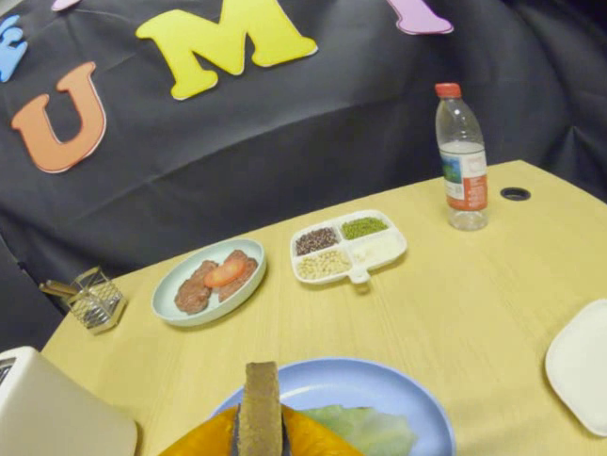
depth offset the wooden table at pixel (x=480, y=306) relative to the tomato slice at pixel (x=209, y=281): -7 inches
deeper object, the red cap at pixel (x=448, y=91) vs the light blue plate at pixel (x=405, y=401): the red cap
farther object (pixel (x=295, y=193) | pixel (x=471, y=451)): pixel (x=295, y=193)
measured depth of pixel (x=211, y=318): 15 inches
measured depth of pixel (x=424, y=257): 15 inches
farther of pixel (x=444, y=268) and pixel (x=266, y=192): pixel (x=266, y=192)
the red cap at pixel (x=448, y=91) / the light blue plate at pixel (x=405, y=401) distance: 15 inches
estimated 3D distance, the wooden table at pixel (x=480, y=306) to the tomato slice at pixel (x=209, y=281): 15 inches
